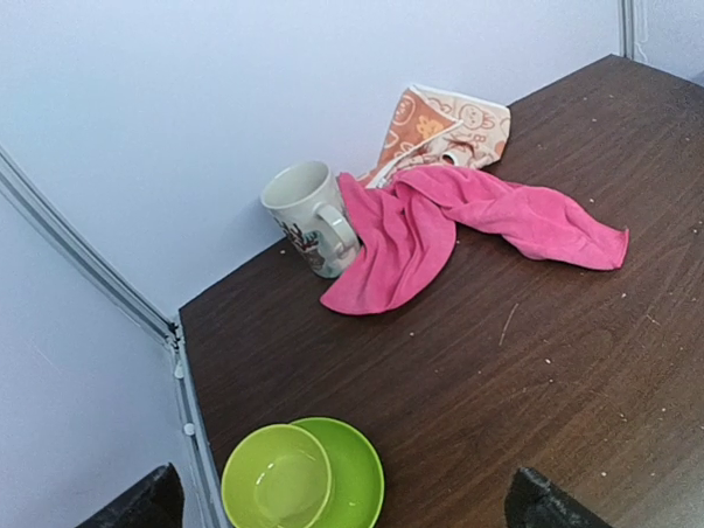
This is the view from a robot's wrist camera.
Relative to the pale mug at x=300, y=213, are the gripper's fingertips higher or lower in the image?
The gripper's fingertips are lower in the image.
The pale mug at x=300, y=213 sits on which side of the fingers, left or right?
For the pale mug at x=300, y=213, it's left.
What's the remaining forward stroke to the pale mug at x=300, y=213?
It's 37.2 cm.
